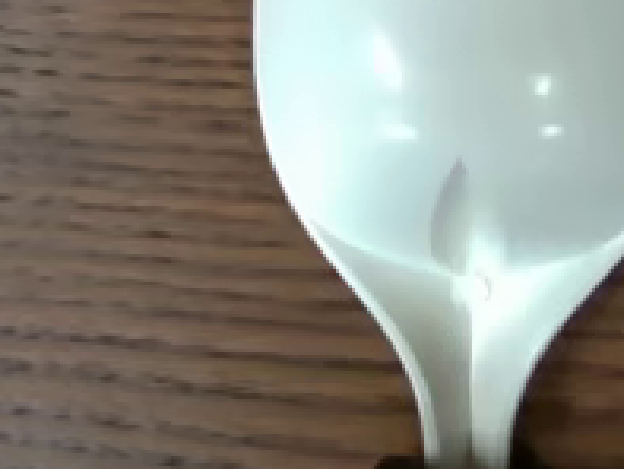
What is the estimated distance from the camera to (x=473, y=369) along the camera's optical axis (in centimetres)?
9.0

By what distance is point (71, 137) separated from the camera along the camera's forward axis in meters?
0.097

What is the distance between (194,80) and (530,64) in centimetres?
3.0

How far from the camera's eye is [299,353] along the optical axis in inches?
3.86

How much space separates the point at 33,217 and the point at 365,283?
32 millimetres

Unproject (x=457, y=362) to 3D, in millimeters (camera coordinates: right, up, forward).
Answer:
(13, -11, 90)

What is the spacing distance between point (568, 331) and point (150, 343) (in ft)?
0.128

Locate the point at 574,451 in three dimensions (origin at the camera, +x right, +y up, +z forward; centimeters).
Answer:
(2.5, -2.0, 9.5)

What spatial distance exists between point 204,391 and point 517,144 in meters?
0.038

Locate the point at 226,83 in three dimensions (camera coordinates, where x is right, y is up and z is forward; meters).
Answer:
(-0.007, 0.013, 0.093)

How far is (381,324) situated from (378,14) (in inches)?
1.06

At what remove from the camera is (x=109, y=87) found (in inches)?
3.72

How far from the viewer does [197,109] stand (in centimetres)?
9.4

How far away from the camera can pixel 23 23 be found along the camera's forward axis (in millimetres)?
95

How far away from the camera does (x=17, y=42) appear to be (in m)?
0.095

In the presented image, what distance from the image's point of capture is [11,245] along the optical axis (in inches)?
3.96

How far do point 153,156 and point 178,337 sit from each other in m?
0.017

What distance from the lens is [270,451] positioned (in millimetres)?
101
